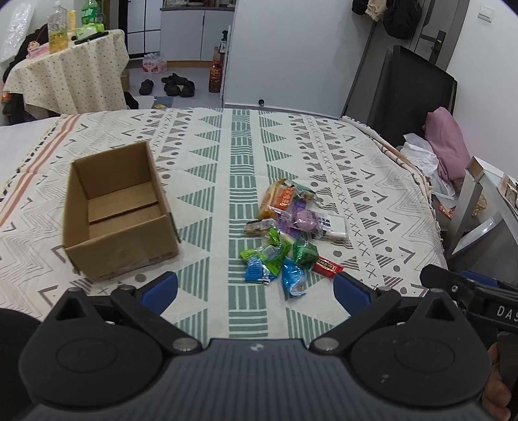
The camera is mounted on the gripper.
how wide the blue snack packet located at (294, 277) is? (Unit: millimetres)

Roughly 35 millimetres

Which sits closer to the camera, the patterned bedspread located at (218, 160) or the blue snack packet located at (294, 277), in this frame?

The blue snack packet

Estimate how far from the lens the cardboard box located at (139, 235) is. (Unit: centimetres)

Roughly 27 centimetres

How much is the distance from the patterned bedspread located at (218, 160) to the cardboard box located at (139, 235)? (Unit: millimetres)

Roughly 311 millimetres

